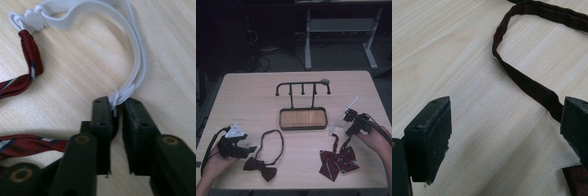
Input: Compute the depth of the strap at (539,87) in camera coordinates.
A: 0.064 meters
B: 0.137 meters
Output: B
Input: Pixel (424,130) is how far from the camera?
A: 0.095 meters
B: 0.135 meters
C: 0.192 meters
D: 0.067 meters
Output: D
Input: Distance of pixel (488,76) from the lens?
A: 0.080 meters
B: 0.043 meters
C: 0.148 meters
D: 0.023 meters
Output: C
Input: Are the camera and pixel (553,106) separated by more than 0.2 meters?
A: No
B: Yes
Output: A
